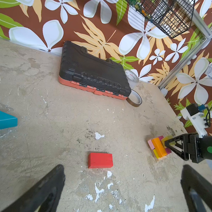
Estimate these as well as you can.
Operator: In the left-right direction, how far is the red brick seen at 100,160 from the fingers? Answer in inches. Round it. Return JSON. Positive means right.
Robot: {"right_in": -2}
Operator: What's the distance from the claw tips to the tower seen at 158,147? Answer in inches. Round it. Return JSON.
Robot: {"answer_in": 13}
Operator: Question for the scene: gripper goes 2 in ahead in its facing direction — is the red brick seen at 100,160 still beyond it? Return JSON.
Robot: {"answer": true}
